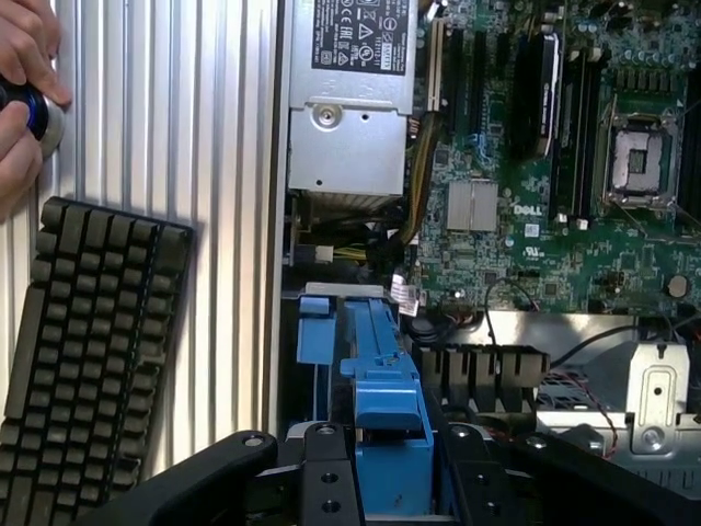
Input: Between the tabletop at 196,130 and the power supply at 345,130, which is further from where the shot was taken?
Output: The tabletop.
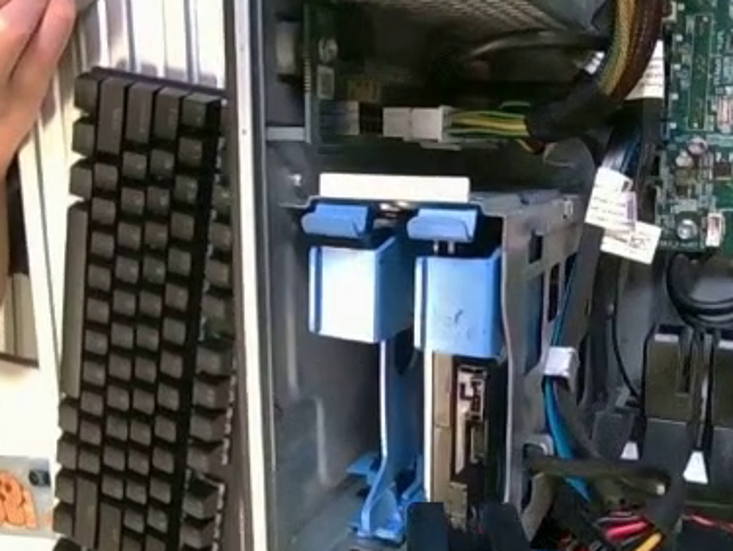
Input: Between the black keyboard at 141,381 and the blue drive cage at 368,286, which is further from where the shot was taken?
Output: The black keyboard.
